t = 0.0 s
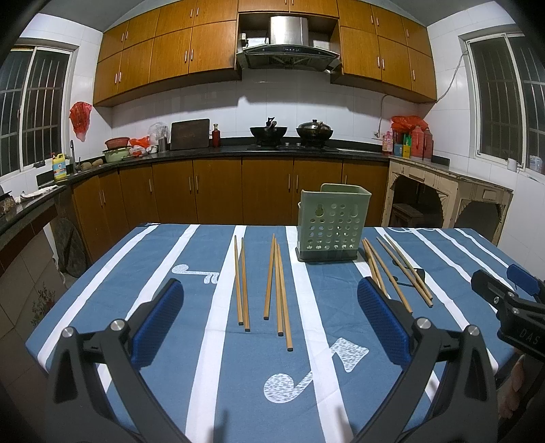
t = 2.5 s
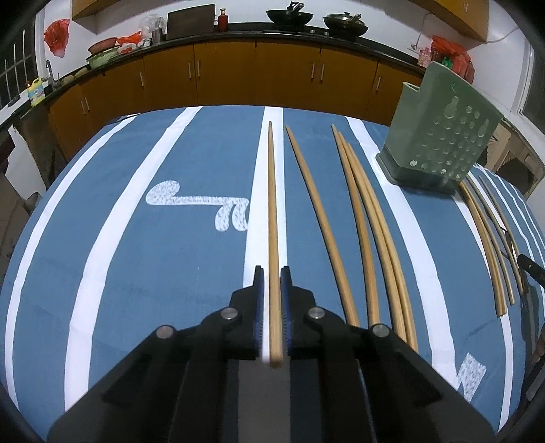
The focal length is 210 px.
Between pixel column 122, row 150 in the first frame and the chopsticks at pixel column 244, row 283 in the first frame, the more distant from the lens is pixel column 122, row 150 in the first frame.
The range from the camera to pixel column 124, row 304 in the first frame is 26 cm.
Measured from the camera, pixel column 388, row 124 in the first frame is 184 cm away.
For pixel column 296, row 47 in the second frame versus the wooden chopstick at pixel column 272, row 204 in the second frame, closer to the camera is the wooden chopstick at pixel column 272, row 204 in the second frame.
